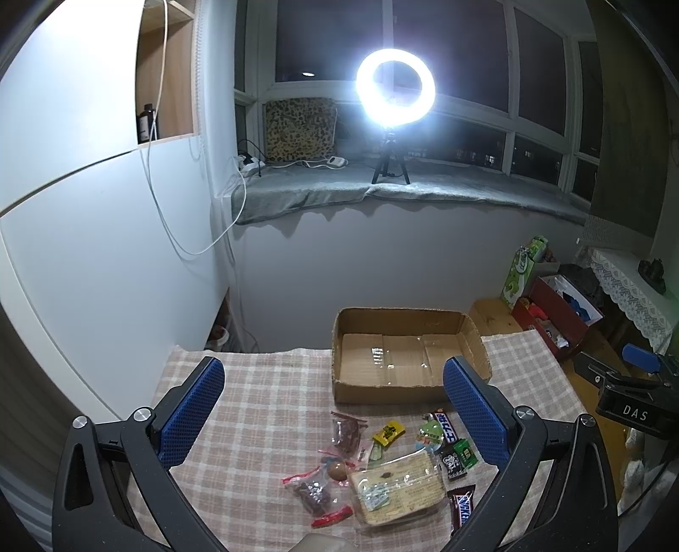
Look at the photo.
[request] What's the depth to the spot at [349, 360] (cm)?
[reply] 45.2
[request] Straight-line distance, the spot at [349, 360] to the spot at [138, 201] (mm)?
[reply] 476
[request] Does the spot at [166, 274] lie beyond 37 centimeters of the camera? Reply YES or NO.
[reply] YES.
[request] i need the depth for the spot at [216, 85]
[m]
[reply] 0.574
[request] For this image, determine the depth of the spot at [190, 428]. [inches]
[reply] 2.9
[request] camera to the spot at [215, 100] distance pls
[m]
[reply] 0.598
